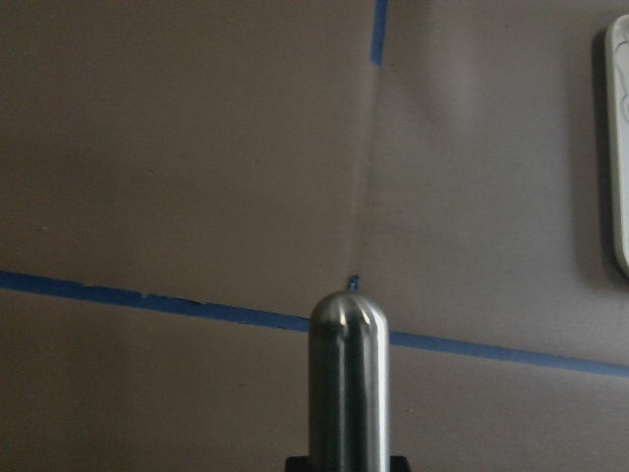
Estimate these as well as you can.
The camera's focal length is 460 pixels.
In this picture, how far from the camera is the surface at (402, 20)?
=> 37.3 centimeters
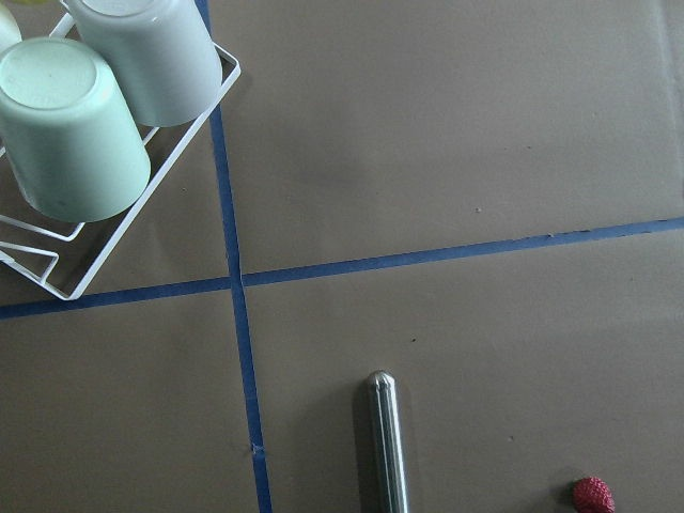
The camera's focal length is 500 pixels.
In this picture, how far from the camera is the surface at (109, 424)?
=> 37.7 centimeters
